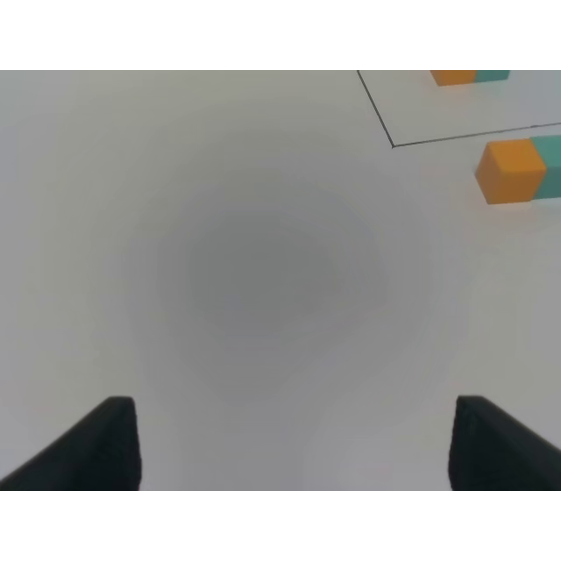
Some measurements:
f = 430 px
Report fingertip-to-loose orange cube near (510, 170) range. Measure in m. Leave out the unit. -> 0.343
